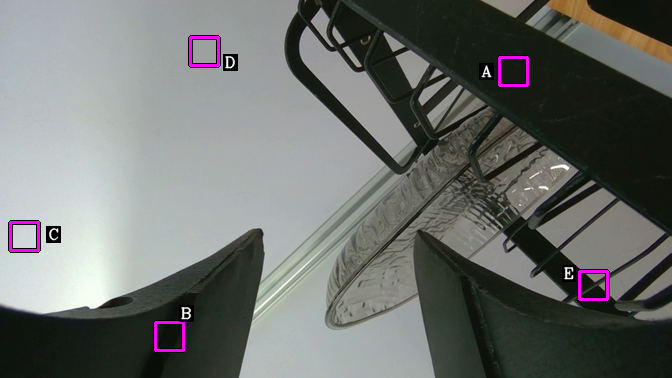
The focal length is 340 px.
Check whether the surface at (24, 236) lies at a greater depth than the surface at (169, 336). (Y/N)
Y
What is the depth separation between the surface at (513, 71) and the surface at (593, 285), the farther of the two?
about 13.6 centimeters
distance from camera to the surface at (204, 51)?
about 22.5 centimeters
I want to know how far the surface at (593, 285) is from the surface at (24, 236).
about 39.2 centimeters
